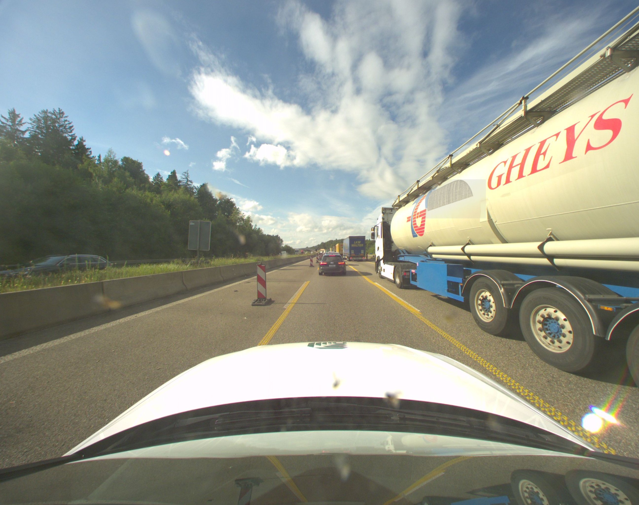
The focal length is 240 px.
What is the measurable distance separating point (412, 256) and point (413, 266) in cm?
63

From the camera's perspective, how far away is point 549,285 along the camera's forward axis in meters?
3.46

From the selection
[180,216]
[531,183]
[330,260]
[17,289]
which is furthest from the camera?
[180,216]

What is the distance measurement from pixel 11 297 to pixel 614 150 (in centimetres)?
945

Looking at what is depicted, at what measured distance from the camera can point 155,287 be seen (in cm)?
848

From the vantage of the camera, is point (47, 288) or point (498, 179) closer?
point (498, 179)

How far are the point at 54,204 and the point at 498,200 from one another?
34810mm

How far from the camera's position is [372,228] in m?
14.5

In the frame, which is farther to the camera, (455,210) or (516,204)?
(455,210)

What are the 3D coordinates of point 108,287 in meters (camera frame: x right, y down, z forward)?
(-6.06, 1.01, 6.72)

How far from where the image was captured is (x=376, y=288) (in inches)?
393

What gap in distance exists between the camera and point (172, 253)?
43.1m

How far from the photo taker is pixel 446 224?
5894 mm

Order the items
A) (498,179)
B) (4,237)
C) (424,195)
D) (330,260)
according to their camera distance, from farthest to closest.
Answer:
(4,237), (330,260), (424,195), (498,179)

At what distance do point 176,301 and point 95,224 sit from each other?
99.5 ft

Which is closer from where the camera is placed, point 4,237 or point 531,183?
point 531,183

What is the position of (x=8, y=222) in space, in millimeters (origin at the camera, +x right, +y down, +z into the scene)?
(-26450, -2362, 20043)

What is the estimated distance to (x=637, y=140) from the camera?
218cm

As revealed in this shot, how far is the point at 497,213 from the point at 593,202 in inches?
57.2

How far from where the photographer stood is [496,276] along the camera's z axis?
162 inches

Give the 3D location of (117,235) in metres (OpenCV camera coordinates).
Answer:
(-27.29, -2.09, 31.63)

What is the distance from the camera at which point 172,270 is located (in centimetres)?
978

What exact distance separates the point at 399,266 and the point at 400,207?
2.76 meters
